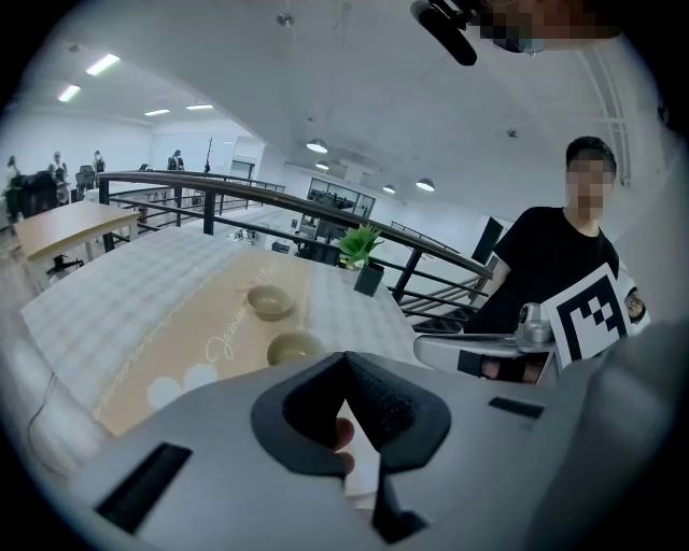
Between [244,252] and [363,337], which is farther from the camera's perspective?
[244,252]

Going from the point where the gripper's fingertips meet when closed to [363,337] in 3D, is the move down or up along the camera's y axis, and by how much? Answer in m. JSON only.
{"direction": "down", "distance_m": 0.133}

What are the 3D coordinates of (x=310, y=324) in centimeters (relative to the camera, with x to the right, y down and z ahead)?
(-9.0, 14.2, 42.4)

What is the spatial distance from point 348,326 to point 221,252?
0.582m

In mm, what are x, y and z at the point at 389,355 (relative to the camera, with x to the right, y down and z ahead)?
(124, 228, 407)

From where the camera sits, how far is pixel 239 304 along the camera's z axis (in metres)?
0.392

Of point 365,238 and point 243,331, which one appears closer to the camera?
point 243,331

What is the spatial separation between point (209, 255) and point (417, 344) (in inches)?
28.43

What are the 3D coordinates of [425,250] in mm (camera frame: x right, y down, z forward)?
(553, -149, 1025)

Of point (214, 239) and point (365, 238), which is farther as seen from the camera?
point (214, 239)

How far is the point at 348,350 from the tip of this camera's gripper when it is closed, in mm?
310

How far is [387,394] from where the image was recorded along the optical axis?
6.4 centimetres

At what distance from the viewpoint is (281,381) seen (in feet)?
0.217

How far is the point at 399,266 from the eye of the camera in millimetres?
1105

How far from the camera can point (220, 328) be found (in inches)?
12.00

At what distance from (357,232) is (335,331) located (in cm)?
34.4

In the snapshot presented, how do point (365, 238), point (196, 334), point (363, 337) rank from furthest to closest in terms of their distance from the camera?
1. point (365, 238)
2. point (363, 337)
3. point (196, 334)

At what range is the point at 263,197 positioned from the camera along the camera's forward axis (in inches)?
31.17

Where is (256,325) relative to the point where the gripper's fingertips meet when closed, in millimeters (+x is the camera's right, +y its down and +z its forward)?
(-217, 75, 245)

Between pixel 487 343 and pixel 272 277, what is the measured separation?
59.0 cm

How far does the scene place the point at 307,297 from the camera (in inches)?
20.64

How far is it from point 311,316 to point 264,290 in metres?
0.153

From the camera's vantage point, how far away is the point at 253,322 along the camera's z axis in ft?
1.178

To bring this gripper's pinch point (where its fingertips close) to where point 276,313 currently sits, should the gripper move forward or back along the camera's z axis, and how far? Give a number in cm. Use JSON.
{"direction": "forward", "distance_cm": 25.6}

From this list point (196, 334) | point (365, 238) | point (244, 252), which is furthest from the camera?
point (244, 252)

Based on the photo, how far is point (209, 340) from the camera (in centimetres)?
26.9

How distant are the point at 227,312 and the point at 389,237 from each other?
898 millimetres
